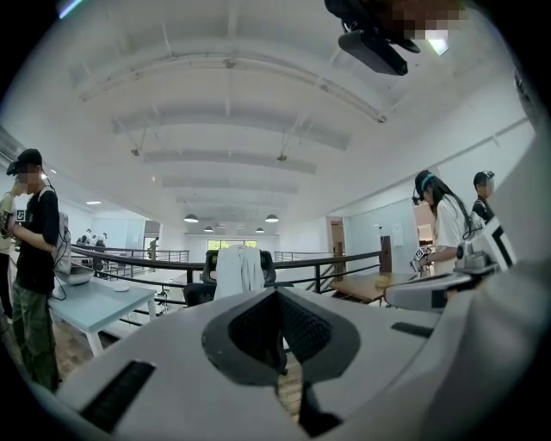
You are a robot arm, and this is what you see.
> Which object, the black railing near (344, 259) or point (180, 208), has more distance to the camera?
Point (180, 208).
